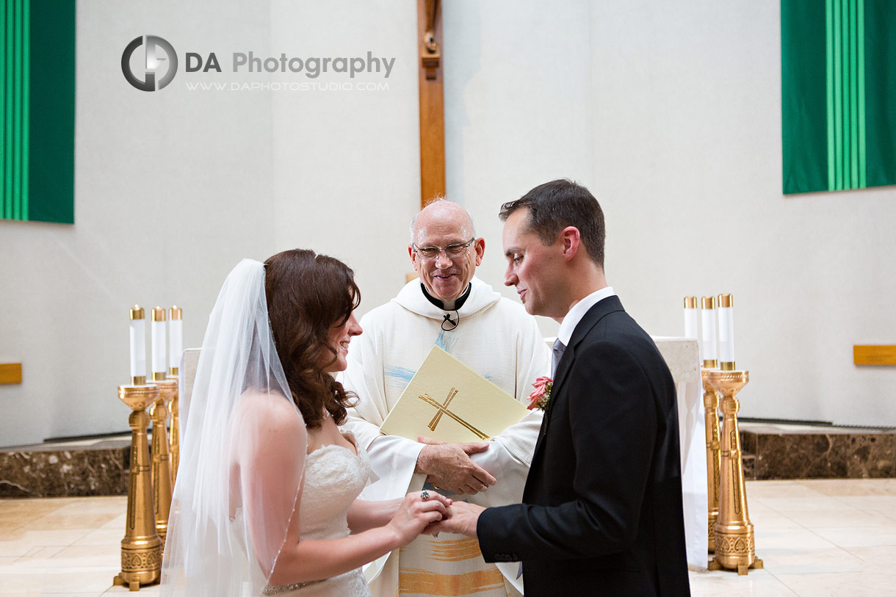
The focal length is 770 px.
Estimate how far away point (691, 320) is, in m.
5.18
